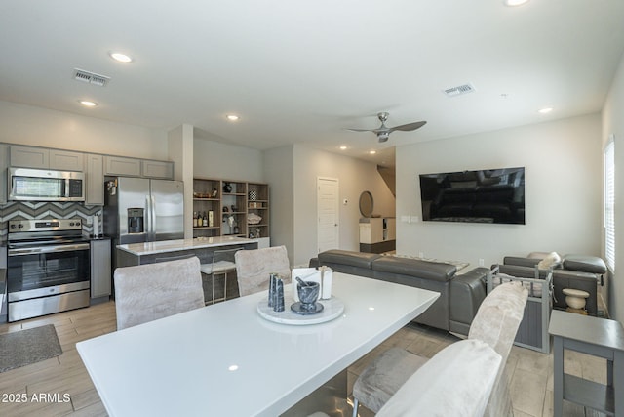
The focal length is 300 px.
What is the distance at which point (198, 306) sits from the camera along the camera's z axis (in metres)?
1.86

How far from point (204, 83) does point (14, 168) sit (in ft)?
8.59

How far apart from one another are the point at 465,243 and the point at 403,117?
110 inches

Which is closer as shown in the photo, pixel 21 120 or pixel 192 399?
pixel 192 399

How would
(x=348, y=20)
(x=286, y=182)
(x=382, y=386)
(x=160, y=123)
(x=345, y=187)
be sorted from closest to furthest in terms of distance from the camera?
(x=382, y=386) < (x=348, y=20) < (x=160, y=123) < (x=286, y=182) < (x=345, y=187)

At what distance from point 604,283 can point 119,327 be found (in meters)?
5.41

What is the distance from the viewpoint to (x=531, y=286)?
277cm

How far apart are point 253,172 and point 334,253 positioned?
4.01m

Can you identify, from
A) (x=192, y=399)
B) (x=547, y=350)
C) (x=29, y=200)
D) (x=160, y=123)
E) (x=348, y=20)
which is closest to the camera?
(x=192, y=399)

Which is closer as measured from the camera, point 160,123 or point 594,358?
point 594,358

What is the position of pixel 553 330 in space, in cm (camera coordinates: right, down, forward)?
(145, 73, 178)

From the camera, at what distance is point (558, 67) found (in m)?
2.95

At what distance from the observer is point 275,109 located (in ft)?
13.8

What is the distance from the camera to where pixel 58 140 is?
4316 mm

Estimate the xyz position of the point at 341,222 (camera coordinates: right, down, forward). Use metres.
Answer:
(0.76, 0.35, 7.55)

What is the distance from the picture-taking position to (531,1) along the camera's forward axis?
6.64 ft

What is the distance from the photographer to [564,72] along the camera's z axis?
3053 mm

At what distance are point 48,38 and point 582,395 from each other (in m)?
4.66

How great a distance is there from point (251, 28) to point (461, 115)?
344 cm

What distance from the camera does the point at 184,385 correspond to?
92 centimetres

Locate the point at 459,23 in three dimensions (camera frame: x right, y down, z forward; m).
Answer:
(1.14, -1.42, 2.27)

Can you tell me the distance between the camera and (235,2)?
2.07 m

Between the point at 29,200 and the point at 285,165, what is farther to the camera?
the point at 285,165
